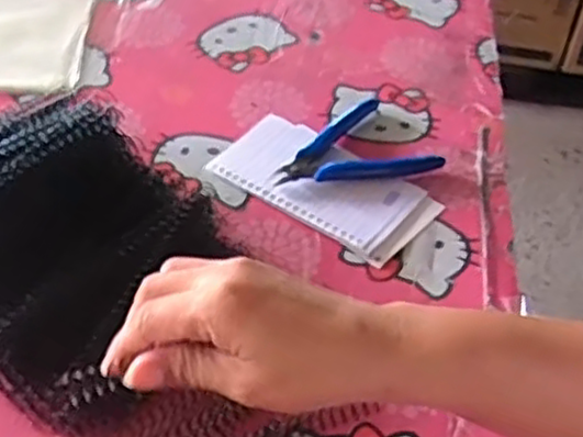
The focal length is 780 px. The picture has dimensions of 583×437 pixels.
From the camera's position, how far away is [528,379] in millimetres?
340

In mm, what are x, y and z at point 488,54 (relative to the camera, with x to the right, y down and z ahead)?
(170, -141, 684)

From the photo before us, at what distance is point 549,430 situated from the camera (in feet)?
1.16

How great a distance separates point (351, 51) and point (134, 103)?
0.627ft

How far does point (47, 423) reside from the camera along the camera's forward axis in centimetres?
40.0

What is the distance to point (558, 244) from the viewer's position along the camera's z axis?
5.762ft

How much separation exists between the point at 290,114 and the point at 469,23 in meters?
0.21

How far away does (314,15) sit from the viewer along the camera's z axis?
2.311ft

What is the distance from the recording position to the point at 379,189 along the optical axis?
0.55m

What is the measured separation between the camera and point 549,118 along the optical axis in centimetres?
203.6

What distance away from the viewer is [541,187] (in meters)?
1.89

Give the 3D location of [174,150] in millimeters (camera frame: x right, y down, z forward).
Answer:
(-85, -48, 572)

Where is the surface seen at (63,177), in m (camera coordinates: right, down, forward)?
(-0.140, -0.025, 0.481)

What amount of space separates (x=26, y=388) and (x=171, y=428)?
0.263ft

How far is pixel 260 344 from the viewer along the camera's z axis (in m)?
0.32
